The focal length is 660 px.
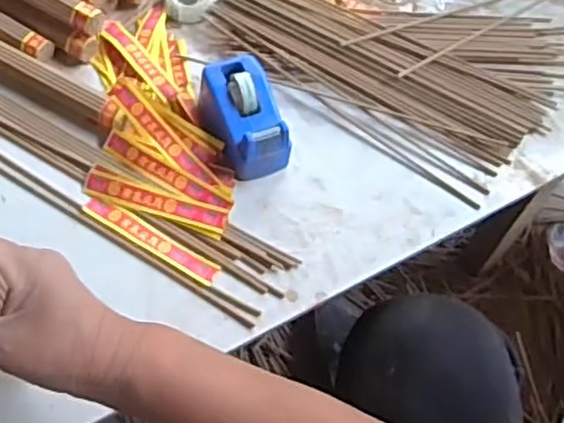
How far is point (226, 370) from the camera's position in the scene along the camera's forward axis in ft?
1.229

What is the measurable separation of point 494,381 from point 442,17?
0.366m

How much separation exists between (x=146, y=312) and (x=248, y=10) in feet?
1.035

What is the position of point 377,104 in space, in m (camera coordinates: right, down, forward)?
(0.088, -0.102, 0.621)

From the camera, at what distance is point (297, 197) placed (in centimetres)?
57.1

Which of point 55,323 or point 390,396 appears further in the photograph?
point 390,396

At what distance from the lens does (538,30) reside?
69.7 centimetres

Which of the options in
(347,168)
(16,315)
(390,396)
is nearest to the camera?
(16,315)

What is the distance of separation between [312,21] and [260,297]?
11.29 inches

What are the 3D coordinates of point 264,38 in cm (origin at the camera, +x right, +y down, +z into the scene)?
(-1.8, -17.1, 63.4)

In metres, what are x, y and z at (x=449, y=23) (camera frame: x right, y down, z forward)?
(0.170, -0.192, 0.671)

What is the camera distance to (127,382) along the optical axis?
0.353 m

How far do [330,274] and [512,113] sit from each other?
248 millimetres

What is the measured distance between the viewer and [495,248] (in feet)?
3.308

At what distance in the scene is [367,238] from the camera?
56.0cm

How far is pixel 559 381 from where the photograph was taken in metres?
0.964

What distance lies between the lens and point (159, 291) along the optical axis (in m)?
0.514

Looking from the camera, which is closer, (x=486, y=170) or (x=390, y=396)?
(x=390, y=396)

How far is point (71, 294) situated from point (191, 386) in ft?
0.263

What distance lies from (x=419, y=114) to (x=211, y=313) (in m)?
0.273

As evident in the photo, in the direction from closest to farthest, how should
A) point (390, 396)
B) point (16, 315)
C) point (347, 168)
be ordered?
point (16, 315) → point (390, 396) → point (347, 168)

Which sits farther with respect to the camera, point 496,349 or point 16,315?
point 496,349

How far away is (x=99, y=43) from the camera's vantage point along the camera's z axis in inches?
24.01
